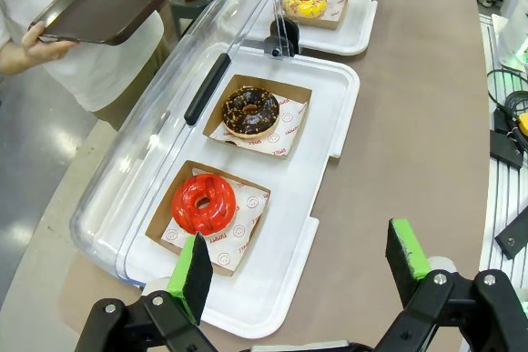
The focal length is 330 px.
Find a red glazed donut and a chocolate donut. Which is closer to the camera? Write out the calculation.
Red glazed donut: at (210, 219), depth ≈ 43.0 cm
Chocolate donut: at (251, 108), depth ≈ 52.6 cm
Compare the depths: 43.0 < 52.6
Closer to the camera: red glazed donut
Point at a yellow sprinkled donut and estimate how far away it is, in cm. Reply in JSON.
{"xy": [303, 1], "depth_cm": 66.5}
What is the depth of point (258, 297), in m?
0.396
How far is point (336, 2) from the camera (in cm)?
68.5
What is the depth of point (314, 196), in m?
0.452
